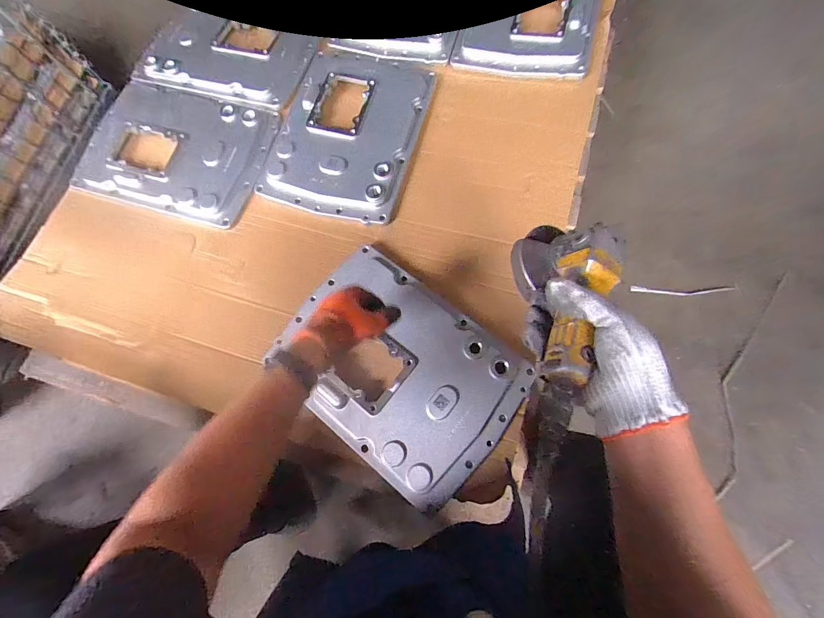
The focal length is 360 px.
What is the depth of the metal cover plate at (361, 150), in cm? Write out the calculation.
Edges: (373, 59), (322, 215)
Actual span ≈ 34.1 cm
Span in the image = √((373 − 322)² + (215 − 59)²) = 164 px
Depth = focal length × actual span / span in the image = 360 × 34.1 / 164 = 74.9 cm
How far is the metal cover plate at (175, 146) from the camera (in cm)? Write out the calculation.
Edges: (97, 128), (260, 174)
Actual span ≈ 35.6 cm
Span in the image = √((260 − 97)² + (174 − 128)²) = 169 px
Depth = focal length × actual span / span in the image = 360 × 35.6 / 169 = 75.8 cm
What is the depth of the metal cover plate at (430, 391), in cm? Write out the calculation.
Edges: (305, 300), (501, 464)
Actual span ≈ 41.7 cm
Span in the image = √((501 − 305)² + (464 − 300)²) = 256 px
Depth = focal length × actual span / span in the image = 360 × 41.7 / 256 = 58.6 cm
